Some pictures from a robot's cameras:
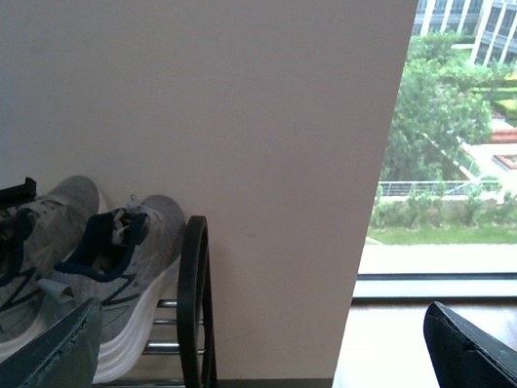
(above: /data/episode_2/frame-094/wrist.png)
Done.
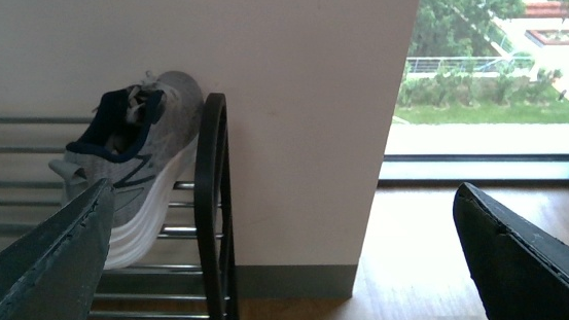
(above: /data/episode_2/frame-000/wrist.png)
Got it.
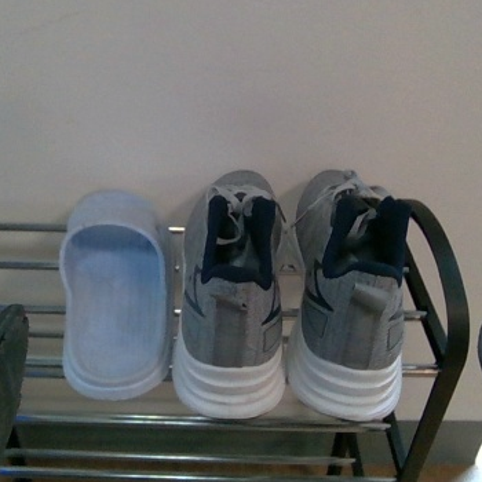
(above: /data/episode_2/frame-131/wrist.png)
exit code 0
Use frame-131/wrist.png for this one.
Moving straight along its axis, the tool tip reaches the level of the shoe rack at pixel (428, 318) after twenty-six centimetres.
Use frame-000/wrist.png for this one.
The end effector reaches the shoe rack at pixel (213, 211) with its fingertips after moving five centimetres left, twenty-three centimetres down and twenty-two centimetres forward.
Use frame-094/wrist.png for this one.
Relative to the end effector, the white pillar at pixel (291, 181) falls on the right.
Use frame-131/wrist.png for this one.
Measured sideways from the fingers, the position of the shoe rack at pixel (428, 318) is seventeen centimetres right.
